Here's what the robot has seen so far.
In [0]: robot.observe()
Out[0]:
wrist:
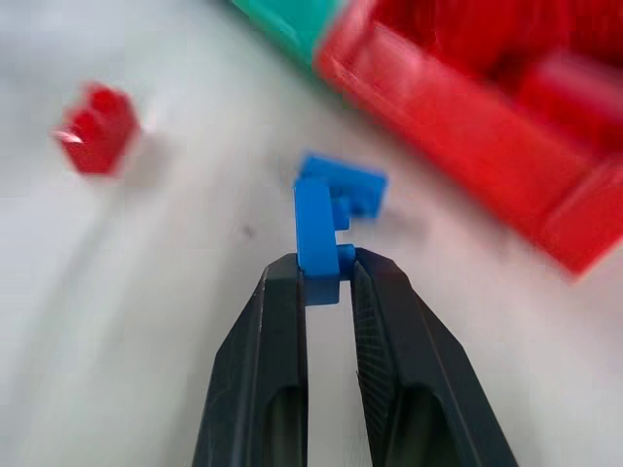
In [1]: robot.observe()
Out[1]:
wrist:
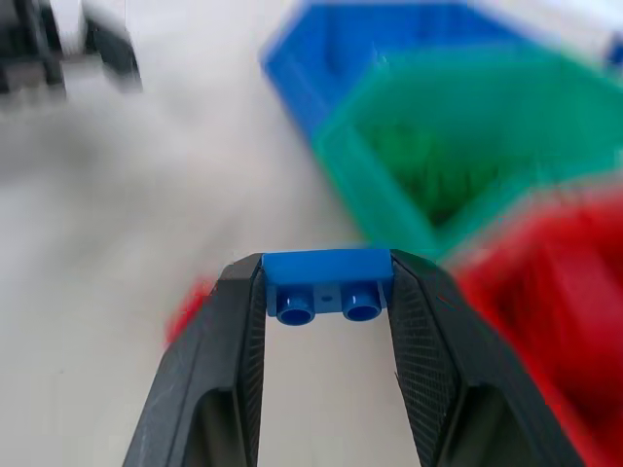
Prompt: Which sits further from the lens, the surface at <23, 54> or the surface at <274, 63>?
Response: the surface at <274, 63>

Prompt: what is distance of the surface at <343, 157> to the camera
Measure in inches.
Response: 8.2 inches

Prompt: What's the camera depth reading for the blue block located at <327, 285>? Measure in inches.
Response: 3.6 inches

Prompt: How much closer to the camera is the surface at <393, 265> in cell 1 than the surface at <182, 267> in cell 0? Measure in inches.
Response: 1.8 inches

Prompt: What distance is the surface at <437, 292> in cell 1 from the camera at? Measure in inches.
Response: 2.8 inches

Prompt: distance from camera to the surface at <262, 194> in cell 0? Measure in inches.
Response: 6.1 inches

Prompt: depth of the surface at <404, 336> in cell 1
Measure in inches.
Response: 3.3 inches

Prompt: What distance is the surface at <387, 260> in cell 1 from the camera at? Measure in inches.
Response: 3.6 inches

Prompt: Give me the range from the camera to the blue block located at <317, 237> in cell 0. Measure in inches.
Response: 3.7 inches

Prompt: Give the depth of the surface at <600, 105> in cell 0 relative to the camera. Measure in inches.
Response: 4.5 inches

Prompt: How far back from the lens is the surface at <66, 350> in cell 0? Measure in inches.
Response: 4.6 inches

